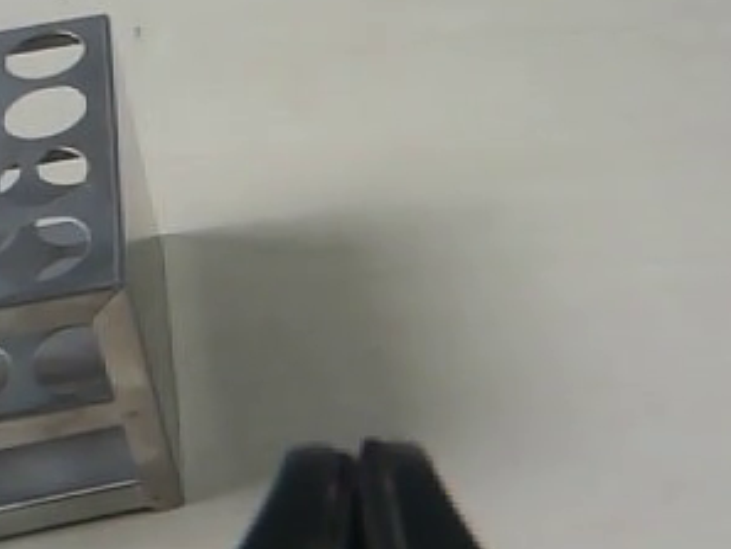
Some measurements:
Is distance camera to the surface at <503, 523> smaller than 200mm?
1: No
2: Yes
1
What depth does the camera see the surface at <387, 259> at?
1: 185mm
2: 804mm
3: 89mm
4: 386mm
4
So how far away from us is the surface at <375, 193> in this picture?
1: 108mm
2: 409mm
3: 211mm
2
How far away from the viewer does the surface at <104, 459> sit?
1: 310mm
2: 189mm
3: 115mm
1
